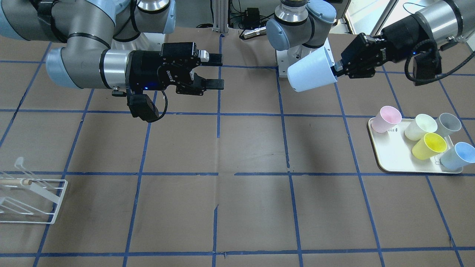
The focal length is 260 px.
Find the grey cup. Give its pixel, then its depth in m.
(447, 124), 0.932 m
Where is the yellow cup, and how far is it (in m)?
(432, 144), 0.892 m
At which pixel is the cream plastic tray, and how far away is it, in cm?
(393, 149), 92.8 cm
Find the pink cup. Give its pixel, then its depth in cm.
(388, 116), 94.2 cm
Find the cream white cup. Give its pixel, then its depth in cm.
(416, 128), 89.5 cm
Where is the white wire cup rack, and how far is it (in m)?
(26, 197), 0.782 m
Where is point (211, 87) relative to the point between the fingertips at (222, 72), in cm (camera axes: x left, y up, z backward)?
2.7, -2.1, -3.9
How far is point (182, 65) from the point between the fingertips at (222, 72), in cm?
7.9
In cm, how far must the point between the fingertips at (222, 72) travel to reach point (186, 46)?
9.4
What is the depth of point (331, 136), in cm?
94.4
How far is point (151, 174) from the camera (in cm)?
84.0
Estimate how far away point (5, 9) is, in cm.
48.2
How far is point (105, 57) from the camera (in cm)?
47.0
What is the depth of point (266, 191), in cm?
83.2
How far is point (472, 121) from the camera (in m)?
1.00
